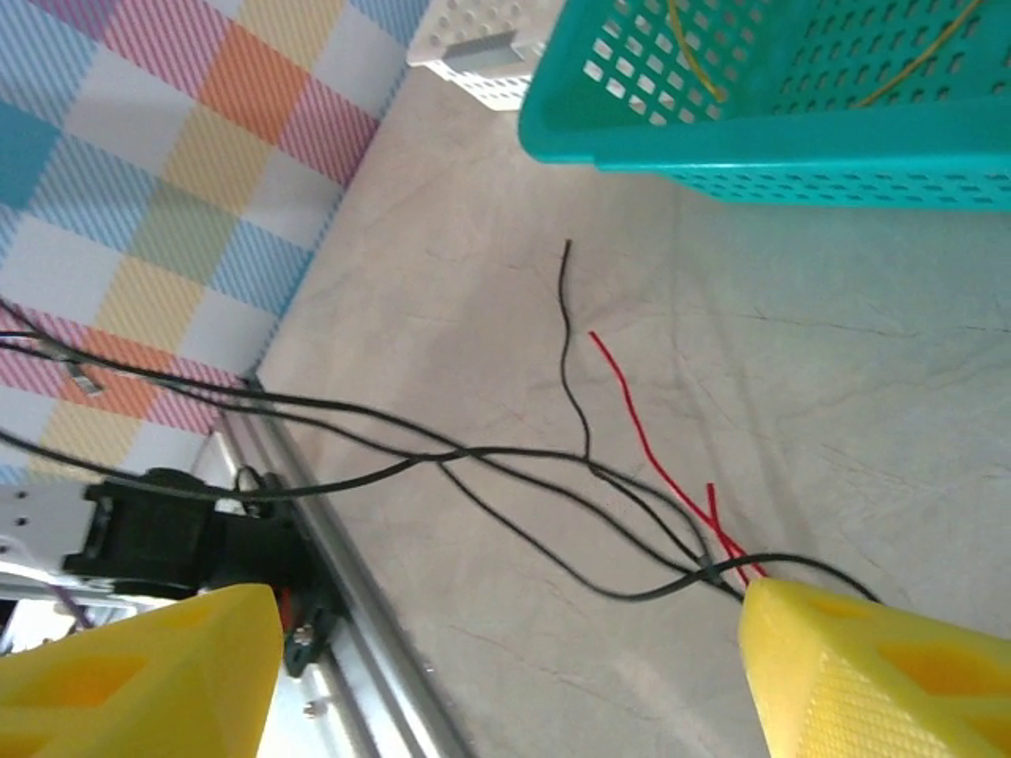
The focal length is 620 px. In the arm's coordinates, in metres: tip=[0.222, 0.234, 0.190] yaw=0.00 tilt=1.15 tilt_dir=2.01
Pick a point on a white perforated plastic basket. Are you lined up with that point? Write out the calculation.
White perforated plastic basket: pixel (482, 46)
Where the gripper would land if lowered straight down: (877, 672)
Error right in the image ≈ -0.093 m
Error up in the image ≈ 0.340 m
Image right, in the arm's axes = (cos(yaw), sin(yaw)) = (cos(0.00), sin(0.00)) = (1.000, 0.000)
Image up, in the arm's axes = (-sin(yaw), cos(yaw)) = (0.000, 1.000)
Move = error right × image right + error up × image up = -0.093 × (1.000, 0.000) + 0.340 × (0.000, 1.000) = (-0.093, 0.340) m
New position = tip + move = (0.222, 0.234) + (-0.093, 0.340) = (0.129, 0.574) m
Distance to move = √((-0.093)² + 0.340²) = 0.352 m
Lined up (within 0.02 m)? 0.352 ≥ 0.02, so no
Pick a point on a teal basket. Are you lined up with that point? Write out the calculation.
Teal basket: pixel (616, 101)
Where the gripper would land if lowered straight down: (877, 672)
Error right in the image ≈ -0.020 m
Error up in the image ≈ 0.232 m
Image right, in the arm's axes = (cos(yaw), sin(yaw)) = (cos(0.00), sin(0.00)) = (1.000, 0.000)
Image up, in the arm's axes = (-sin(yaw), cos(yaw)) = (0.000, 1.000)
Move = error right × image right + error up × image up = -0.020 × (1.000, 0.000) + 0.232 × (0.000, 1.000) = (-0.020, 0.232) m
New position = tip + move = (0.222, 0.234) + (-0.020, 0.232) = (0.202, 0.466) m
Distance to move = √((-0.020)² + 0.232²) = 0.233 m
Lined up (within 0.02 m)? 0.233 ≥ 0.02, so no
